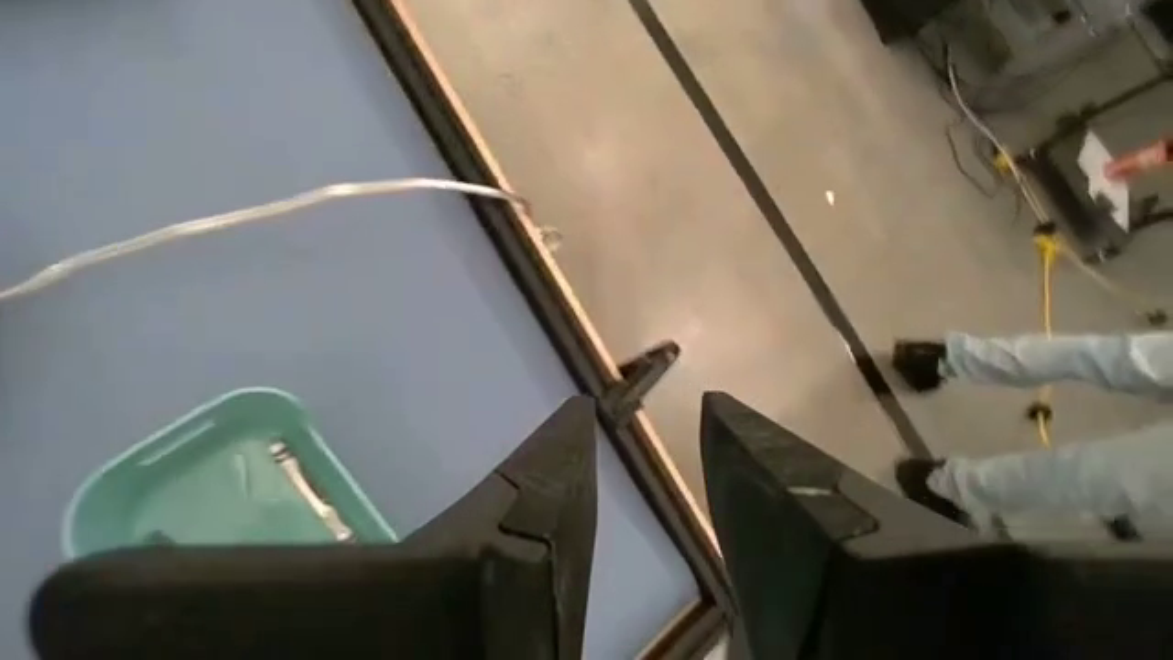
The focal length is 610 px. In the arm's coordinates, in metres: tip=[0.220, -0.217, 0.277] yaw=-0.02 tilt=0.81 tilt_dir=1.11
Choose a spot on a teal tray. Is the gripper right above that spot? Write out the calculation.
Teal tray: pixel (202, 486)
Going straight down, the gripper lands at: (404, 517)
Gap right in the image ≈ -0.106 m
Gap up in the image ≈ 0.013 m
Image right, in the arm's axes = (cos(yaw), sin(yaw)) = (cos(-0.02), sin(-0.02)) = (1.000, -0.020)
Image up, in the arm's axes = (-sin(yaw), cos(yaw)) = (0.020, 1.000)
Move = gap right × image right + gap up × image up = -0.106 × (1.000, -0.020) + 0.013 × (0.020, 1.000) = (-0.106, 0.015) m
Goal = tip + move = (0.220, -0.217) + (-0.106, 0.015) = (0.114, -0.202) m
Distance to move = √((-0.106)² + 0.015²) = 0.107 m
Lined up (within 0.02 m)? 0.107 ≥ 0.02, so no
